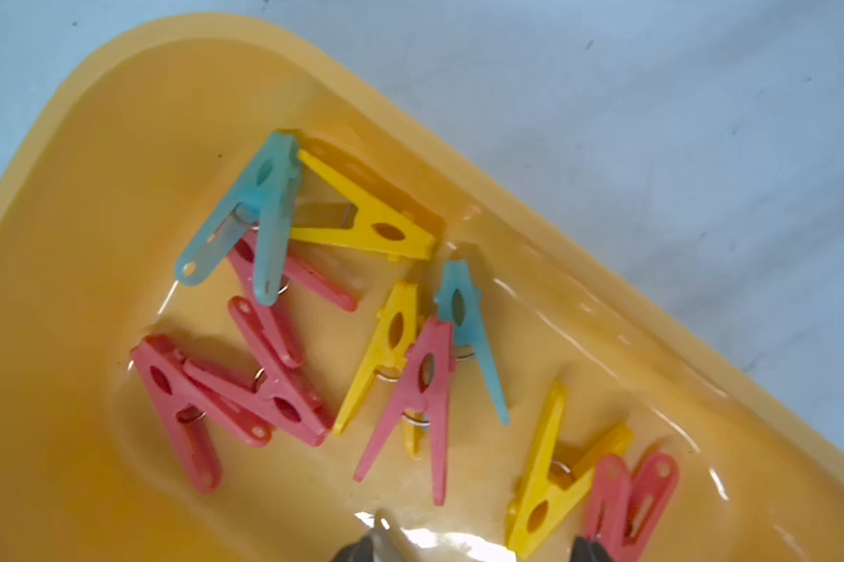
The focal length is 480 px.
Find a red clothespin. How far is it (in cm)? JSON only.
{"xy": [626, 503], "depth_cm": 16.5}
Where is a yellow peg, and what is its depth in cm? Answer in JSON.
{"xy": [550, 491], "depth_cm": 16.4}
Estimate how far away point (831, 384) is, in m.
0.169
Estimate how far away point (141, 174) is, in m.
0.146
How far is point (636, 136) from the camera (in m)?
0.168
